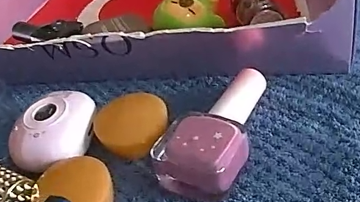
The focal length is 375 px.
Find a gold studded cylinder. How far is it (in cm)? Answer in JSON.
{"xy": [5, 195], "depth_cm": 13.7}
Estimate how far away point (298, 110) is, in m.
0.196
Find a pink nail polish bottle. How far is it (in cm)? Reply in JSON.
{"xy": [208, 151], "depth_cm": 15.4}
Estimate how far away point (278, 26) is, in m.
0.192
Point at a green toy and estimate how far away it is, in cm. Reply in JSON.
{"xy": [187, 11], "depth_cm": 23.6}
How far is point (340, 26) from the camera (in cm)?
19.7
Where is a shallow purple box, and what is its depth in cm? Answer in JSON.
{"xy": [327, 35], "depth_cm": 19.9}
